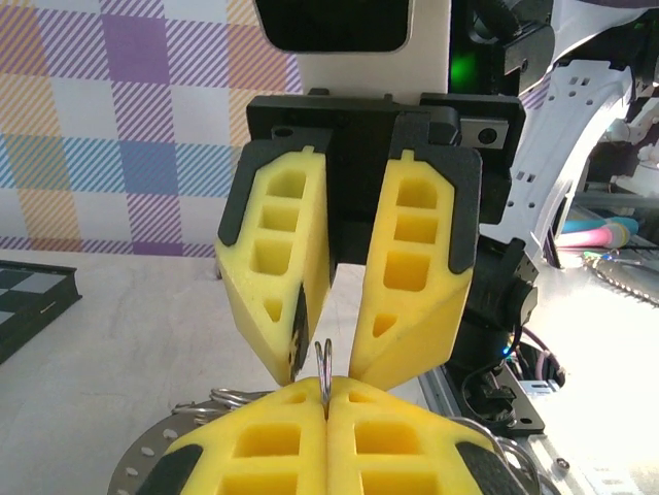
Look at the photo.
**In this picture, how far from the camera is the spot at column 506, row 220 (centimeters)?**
37.3

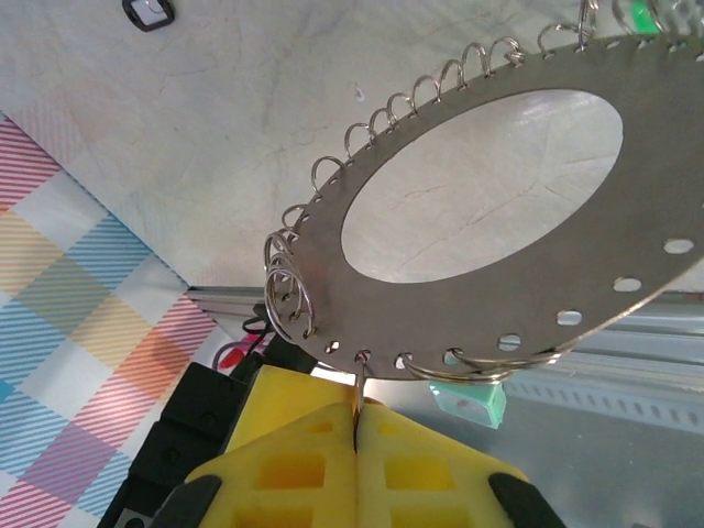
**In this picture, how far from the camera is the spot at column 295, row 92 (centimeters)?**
26.1

